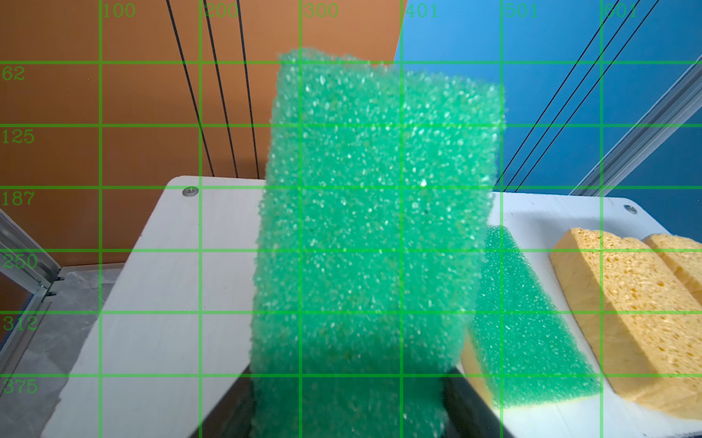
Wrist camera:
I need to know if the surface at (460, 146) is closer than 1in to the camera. no
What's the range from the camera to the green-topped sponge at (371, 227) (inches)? 2.6
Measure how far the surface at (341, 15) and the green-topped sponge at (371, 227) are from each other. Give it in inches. 13.9
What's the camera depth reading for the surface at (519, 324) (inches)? 6.6
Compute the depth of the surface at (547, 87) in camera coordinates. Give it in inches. 18.1
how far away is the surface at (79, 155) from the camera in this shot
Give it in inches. 15.3
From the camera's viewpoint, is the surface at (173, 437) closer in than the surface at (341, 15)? yes
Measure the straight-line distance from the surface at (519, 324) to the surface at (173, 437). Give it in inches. 7.6
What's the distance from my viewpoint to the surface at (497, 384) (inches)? 5.7
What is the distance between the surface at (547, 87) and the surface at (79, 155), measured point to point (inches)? 29.8
